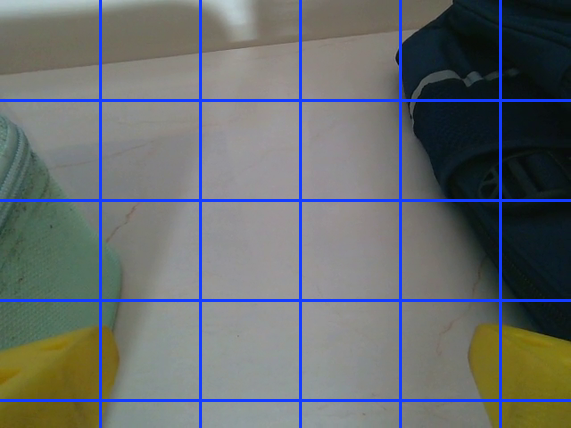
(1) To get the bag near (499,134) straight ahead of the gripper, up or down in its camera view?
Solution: Up from the camera's view.
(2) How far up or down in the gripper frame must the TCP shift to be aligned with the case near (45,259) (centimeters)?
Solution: Roughly 0.1 cm up.
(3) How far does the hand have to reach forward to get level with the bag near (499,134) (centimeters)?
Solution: About 11.3 cm, forward only.
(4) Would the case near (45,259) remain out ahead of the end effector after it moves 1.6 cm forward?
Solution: Yes.
